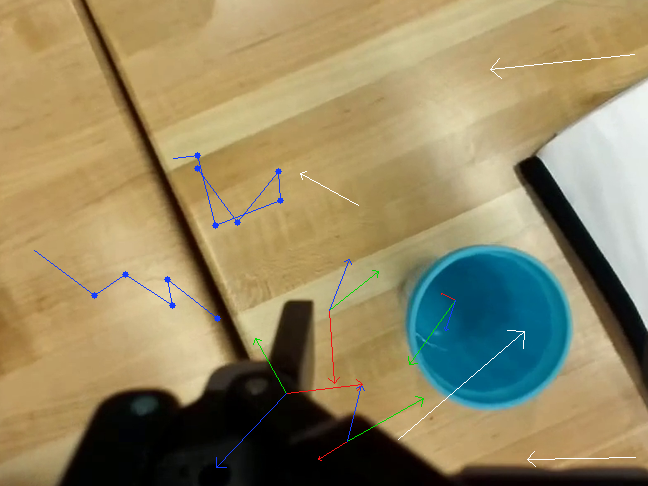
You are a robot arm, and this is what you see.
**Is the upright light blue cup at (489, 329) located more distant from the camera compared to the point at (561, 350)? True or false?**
True.

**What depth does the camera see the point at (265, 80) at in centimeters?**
I'd estimate 41.2 centimeters.

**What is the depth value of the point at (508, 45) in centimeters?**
That's 40.7 centimeters.

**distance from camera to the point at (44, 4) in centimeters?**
The point at (44, 4) sits about 41.4 centimeters away.

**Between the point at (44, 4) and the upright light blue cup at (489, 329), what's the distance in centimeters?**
Roughly 35.6 centimeters.

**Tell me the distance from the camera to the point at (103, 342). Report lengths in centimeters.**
About 41.1 centimeters.

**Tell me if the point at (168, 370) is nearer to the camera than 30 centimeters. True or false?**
False.

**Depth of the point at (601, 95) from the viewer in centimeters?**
Its depth is about 40.4 centimeters.

